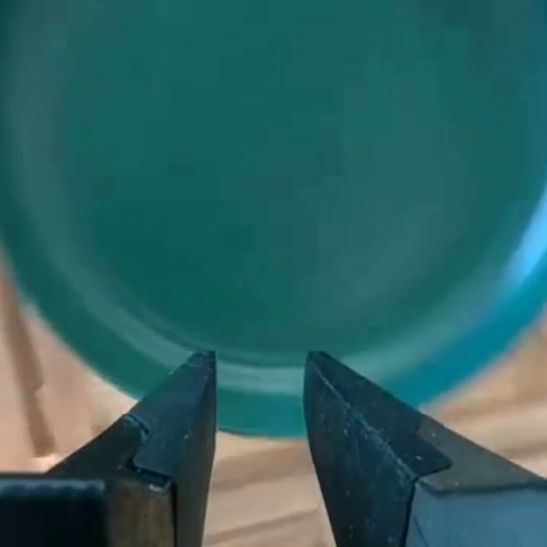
The hand-frame displacement from the fingertips to the dark teal plate at (282, 187) is 1.1 cm right, 2.7 cm up and 8.1 cm forward.
